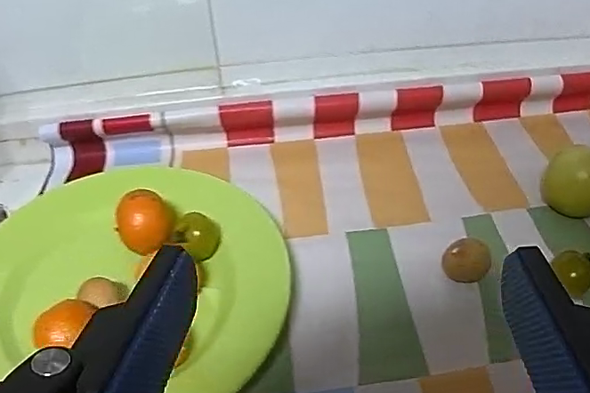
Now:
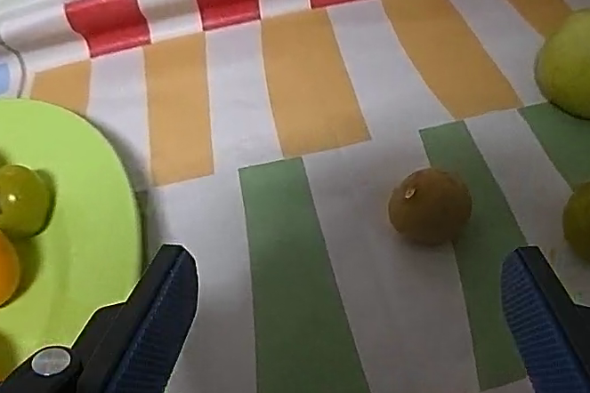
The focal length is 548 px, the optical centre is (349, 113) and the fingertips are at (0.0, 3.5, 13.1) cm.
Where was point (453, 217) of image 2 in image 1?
[481, 267]
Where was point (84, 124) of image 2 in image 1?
[237, 191]
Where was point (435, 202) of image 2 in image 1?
[471, 256]
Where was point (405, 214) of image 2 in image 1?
[452, 263]
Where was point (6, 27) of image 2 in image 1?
[170, 115]
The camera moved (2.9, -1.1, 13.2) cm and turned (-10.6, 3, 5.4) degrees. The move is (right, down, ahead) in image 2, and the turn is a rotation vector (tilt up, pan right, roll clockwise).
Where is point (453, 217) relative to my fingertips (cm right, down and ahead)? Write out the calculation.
Match in image 1: (481, 267)
Lens distortion: too large to triangulate
Estimated depth ≈ 18.5 cm
Right of the camera = (x - centre x) · depth / focal length = (453 - 349) · 18.5 / 548 = 3.5 cm
Down from the camera = (y - centre y) · depth / focal length = (217 - 113) · 18.5 / 548 = 3.5 cm
Offset = (right, down, depth) - fingertips = (3.5, 3.5, 18.5) - (0.0, 3.5, 13.1) = (3.5, 0.0, 5.4) cm
Between the fingers? no
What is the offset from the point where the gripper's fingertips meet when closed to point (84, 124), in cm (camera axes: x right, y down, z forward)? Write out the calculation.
Match in image 1: (237, 191)
Lens distortion: too large to triangulate
Estimated depth ≈ 22.3 cm
Right of the camera ≈ -11.7 cm
Down from the camera ≈ 0.5 cm
Offset = (right, down, depth) - fingertips = (-11.7, 0.5, 22.3) - (0.0, 3.5, 13.1) = (-11.7, -3.0, 9.2) cm
Between the fingers? no
